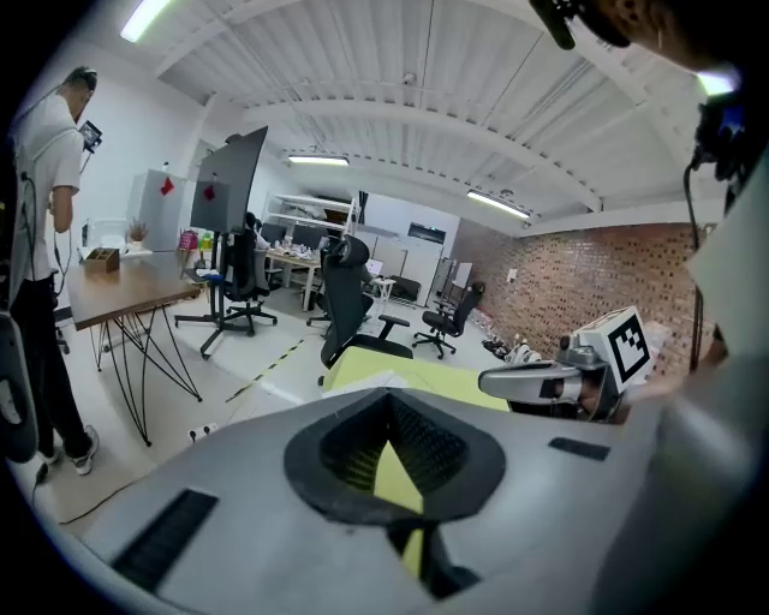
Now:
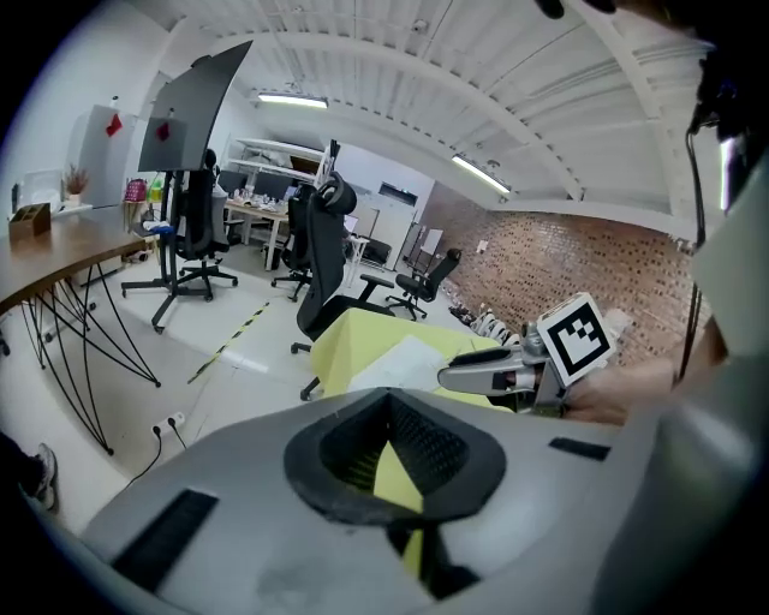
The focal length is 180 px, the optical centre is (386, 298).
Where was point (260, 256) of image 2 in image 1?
[298, 298]
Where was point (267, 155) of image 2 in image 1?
[303, 208]
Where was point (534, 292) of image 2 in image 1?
[567, 317]
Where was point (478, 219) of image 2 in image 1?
[505, 247]
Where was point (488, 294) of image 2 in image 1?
[522, 324]
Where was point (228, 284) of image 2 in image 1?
[269, 322]
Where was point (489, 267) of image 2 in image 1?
[521, 295]
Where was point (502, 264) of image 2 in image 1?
[534, 291]
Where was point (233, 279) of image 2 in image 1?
[273, 318]
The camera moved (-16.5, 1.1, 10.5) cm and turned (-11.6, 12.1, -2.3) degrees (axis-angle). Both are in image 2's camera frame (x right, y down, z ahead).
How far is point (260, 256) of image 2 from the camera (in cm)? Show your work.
Same point in image 1: (298, 298)
Lens distortion: too large to triangulate
Depth: about 244.3 cm
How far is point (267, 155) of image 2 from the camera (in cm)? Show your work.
Same point in image 1: (303, 208)
Lens distortion: too large to triangulate
Depth: about 286.5 cm
